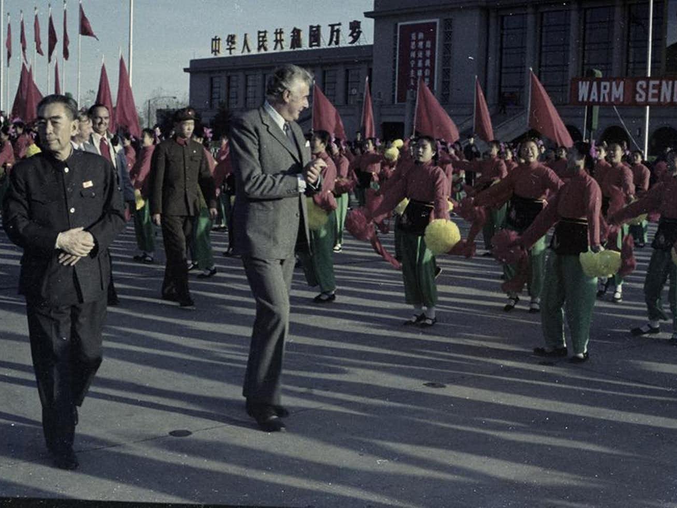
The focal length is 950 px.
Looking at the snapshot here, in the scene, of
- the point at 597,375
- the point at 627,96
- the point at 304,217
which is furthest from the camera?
the point at 627,96

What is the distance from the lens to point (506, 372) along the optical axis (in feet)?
22.8

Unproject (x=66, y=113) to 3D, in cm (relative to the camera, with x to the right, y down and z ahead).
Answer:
(-133, -69, 468)

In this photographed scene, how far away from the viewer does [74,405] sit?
481 cm

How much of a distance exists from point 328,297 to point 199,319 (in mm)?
1753

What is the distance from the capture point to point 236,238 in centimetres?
549

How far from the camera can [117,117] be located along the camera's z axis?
20272 millimetres

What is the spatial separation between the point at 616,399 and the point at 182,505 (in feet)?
10.8

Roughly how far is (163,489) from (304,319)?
15.5 ft

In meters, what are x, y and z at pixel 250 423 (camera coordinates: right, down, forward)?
(-0.50, 0.96, 5.42)

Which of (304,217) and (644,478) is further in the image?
(304,217)

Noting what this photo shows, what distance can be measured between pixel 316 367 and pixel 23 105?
72.0ft

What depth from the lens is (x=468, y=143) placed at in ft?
102

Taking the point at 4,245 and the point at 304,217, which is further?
the point at 4,245

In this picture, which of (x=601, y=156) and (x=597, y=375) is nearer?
(x=597, y=375)

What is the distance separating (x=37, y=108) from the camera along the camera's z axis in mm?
4640

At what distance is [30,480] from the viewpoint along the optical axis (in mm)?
4366

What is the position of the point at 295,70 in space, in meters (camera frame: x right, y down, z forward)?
(-0.24, -1.04, 5.42)

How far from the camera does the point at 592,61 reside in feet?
166

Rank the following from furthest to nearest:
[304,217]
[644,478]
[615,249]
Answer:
[615,249]
[304,217]
[644,478]

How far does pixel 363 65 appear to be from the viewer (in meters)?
63.2

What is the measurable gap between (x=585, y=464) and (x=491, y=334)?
12.1 ft

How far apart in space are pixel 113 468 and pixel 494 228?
1116cm
